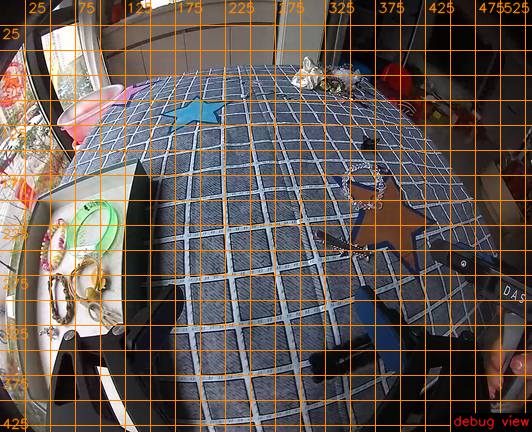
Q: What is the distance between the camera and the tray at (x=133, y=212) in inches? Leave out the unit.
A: 6.6
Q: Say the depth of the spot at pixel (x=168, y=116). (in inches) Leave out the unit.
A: 11.6
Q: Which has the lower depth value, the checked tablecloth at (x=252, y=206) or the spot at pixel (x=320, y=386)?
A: spot at pixel (x=320, y=386)
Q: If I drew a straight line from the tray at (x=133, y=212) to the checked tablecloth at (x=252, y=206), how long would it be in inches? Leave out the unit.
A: 4.8
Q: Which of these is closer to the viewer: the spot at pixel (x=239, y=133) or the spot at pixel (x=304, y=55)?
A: spot at pixel (x=239, y=133)
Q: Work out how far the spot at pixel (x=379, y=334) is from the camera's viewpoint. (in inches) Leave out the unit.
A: 2.8
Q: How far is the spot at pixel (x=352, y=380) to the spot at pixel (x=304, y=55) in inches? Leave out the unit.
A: 59.3
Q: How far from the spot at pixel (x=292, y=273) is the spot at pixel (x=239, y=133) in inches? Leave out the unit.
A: 8.2
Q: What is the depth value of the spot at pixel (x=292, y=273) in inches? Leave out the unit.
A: 6.9
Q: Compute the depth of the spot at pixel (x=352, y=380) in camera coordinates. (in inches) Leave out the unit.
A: 5.1
